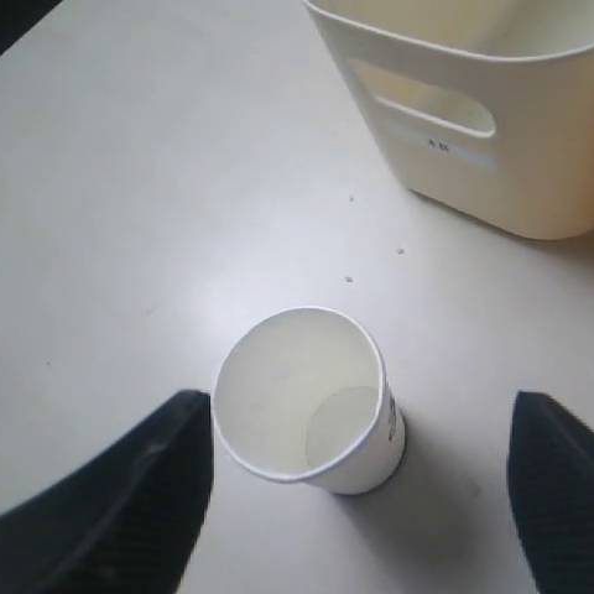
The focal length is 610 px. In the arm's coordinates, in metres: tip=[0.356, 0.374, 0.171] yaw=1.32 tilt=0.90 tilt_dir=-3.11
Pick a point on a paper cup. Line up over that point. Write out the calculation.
Paper cup: pixel (307, 411)
Going straight down, the gripper lands at: (498, 532)
Error right in the image ≈ -0.094 m
Error up in the image ≈ 0.061 m
Image right, in the arm's axes = (cos(yaw), sin(yaw)) = (cos(1.32), sin(1.32)) = (0.248, 0.969)
Image up, in the arm's axes = (-sin(yaw), cos(yaw)) = (-0.969, 0.248)
Move = error right × image right + error up × image up = -0.094 × (0.248, 0.969) + 0.061 × (-0.969, 0.248) = (-0.082, -0.076) m
Goal = tip + move = (0.356, 0.374) + (-0.082, -0.076) = (0.274, 0.298) m
Distance to move = √((-0.082)² + (-0.076)²) = 0.112 m
Lined up before moving (within 0.02 m)? 0.112 ≥ 0.02, so no
